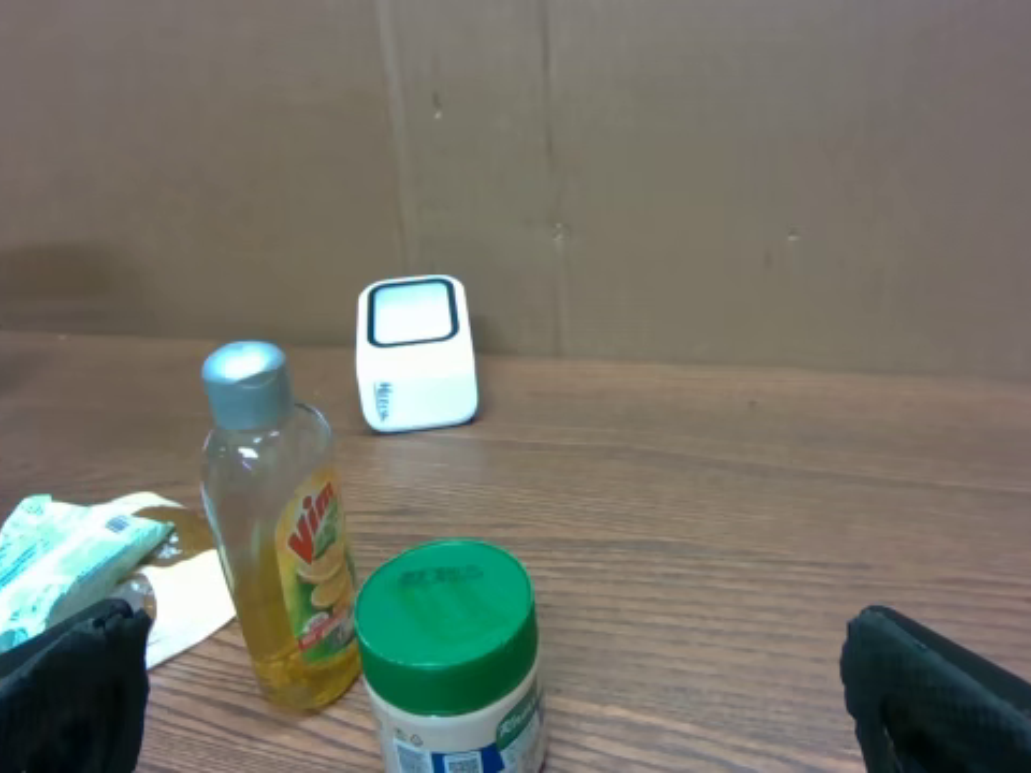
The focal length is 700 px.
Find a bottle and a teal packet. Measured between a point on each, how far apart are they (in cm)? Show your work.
Bottle: at (271, 490), depth: about 27.2 cm
Teal packet: at (67, 550), depth: about 34.7 cm
Offset in the image plane: about 13.6 cm
Depth offset = 34.7 - 27.2 = 7.5 cm
Straight-line distance = sqrt(offset in the image plane^2 + depth offset^2) = sqrt(13.6^2 + 7.5^2) = 15.5 cm
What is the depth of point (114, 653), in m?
0.088
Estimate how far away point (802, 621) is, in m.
0.337
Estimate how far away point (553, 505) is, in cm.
44.1
